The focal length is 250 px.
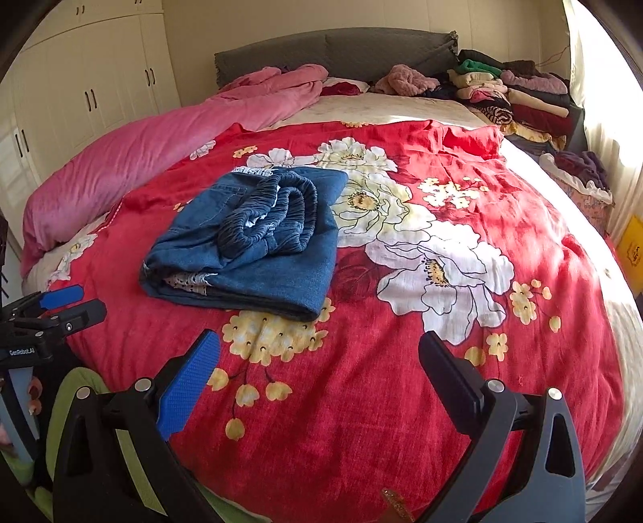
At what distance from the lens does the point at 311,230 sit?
0.239 m

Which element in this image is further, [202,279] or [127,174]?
[127,174]

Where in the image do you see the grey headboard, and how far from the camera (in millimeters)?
(334,52), 1457 millimeters

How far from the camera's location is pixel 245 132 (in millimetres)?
663

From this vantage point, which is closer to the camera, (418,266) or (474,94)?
(418,266)

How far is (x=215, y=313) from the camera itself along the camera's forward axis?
0.667ft

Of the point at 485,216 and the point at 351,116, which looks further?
the point at 351,116

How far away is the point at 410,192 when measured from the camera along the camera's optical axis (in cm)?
31.9

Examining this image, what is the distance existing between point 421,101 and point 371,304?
4.757 ft

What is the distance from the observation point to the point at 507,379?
126 mm

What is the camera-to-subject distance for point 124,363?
0.561ft

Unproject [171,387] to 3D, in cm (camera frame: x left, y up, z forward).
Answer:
(5.0, -4.1, 6.5)

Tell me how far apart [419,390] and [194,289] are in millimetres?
202

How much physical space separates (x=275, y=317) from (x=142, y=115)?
2875 millimetres

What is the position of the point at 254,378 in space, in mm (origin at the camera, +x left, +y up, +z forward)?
(46, -82, 159)

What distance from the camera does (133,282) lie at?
0.241 metres

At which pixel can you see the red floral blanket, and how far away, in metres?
(402, 381), 0.144 metres

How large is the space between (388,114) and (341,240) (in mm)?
798

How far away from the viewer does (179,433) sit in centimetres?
13.8
